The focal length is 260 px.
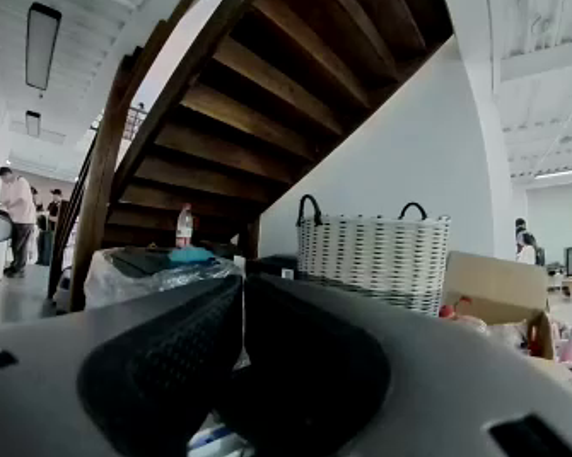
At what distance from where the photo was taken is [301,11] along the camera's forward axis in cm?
94.2

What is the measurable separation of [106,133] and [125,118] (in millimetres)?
176

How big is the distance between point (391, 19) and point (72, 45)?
2556 mm

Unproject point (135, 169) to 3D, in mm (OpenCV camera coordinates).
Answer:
(-841, -298, 1267)

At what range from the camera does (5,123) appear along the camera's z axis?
259.1cm

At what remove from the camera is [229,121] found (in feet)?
4.186

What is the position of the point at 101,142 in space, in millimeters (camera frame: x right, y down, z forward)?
(-1194, -504, 1340)

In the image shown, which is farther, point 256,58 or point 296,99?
point 296,99

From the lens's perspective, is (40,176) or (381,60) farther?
(40,176)

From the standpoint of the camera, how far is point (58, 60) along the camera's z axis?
152.8 centimetres

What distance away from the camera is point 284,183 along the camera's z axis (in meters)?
2.102

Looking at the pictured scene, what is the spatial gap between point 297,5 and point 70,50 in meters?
2.138

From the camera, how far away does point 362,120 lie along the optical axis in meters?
1.740

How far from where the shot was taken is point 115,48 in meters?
1.308

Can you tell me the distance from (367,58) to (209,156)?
114.9cm

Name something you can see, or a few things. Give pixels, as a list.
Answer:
- detergent drawer (205, 444)

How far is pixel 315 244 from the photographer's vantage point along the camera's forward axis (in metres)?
0.615

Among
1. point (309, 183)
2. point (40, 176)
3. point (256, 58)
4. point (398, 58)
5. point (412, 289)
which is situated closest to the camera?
point (412, 289)
